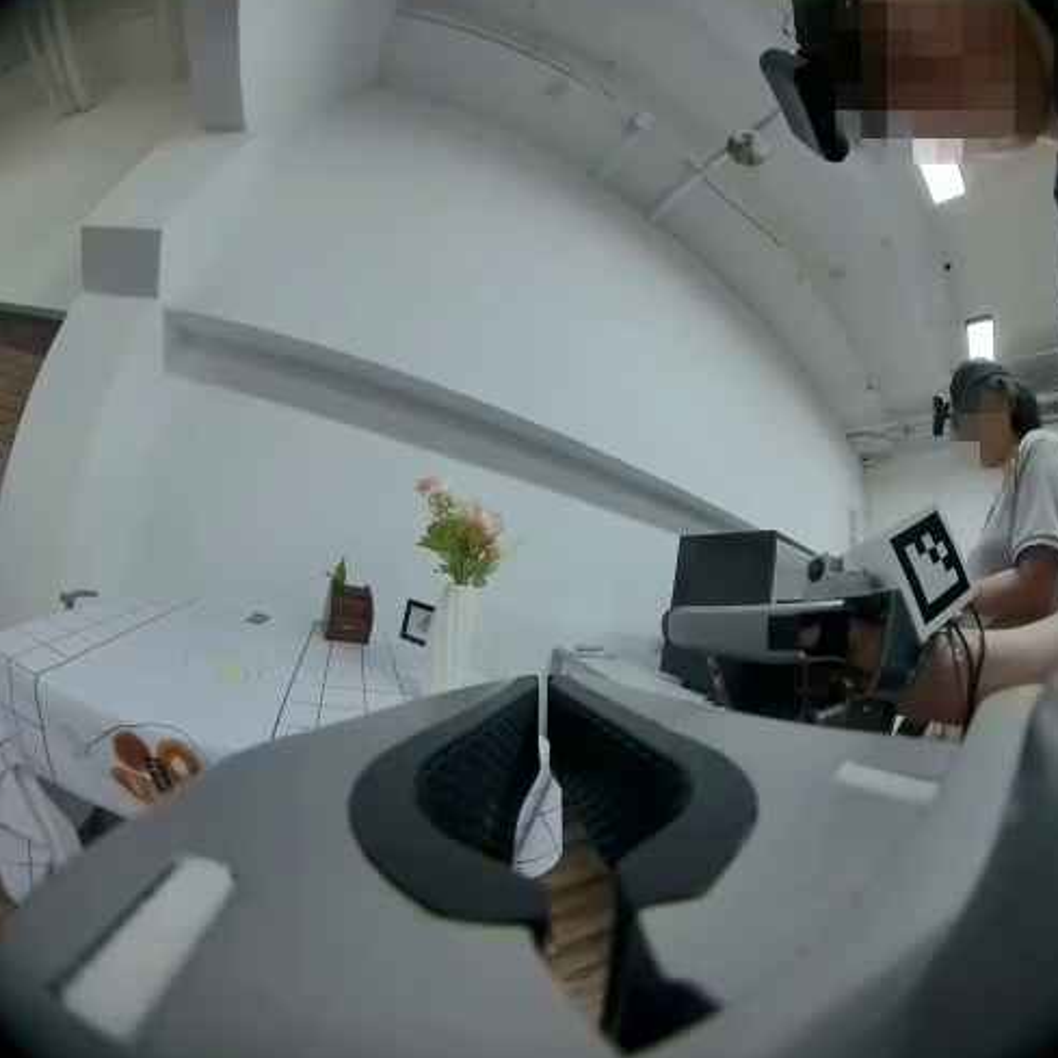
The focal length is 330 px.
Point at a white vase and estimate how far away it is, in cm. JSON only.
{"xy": [453, 626], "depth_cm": 50.3}
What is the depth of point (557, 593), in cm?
117.5
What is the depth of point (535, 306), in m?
1.018
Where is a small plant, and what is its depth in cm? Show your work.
Position in the image: (461, 533)
Endpoints: (439, 559), (471, 502)
Size in pixels = sqrt((471 - 439)^2 + (559 - 502)^2) = 65 px
Physical size ≈ 10.8 cm
Distance = focal length * physical size / size in pixels = 330 * 10.8 / 65 = 54.8 cm
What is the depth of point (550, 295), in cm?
104.9
